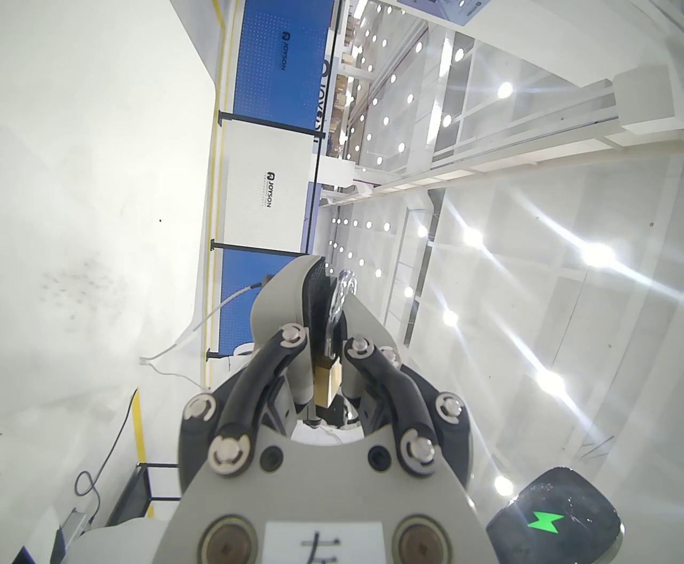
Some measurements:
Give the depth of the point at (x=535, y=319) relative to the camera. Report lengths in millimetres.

4804 mm.

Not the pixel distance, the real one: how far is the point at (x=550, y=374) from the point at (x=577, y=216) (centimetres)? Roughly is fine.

Somewhere around 293 cm.

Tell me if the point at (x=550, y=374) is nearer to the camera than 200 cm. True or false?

false

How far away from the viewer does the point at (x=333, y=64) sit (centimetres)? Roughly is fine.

About 275 cm from the camera.

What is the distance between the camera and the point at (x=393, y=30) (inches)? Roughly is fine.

Approximately 245 in.

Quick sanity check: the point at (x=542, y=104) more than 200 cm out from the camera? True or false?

true

